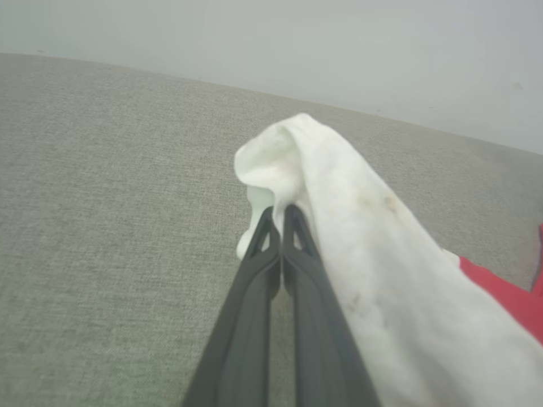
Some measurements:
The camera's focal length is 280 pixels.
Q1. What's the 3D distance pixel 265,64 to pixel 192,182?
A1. Around 37.7 cm.

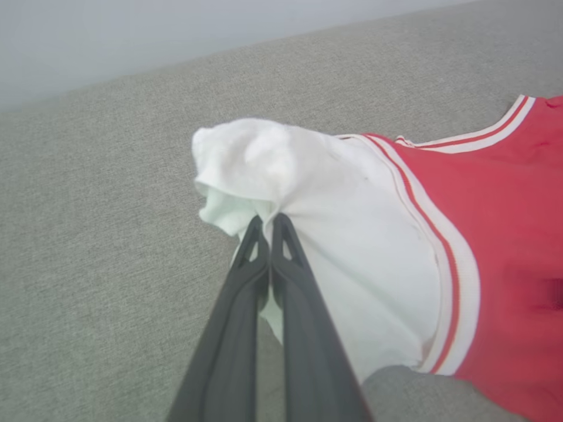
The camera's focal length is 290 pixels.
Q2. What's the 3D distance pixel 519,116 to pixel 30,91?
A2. Around 60.0 cm.

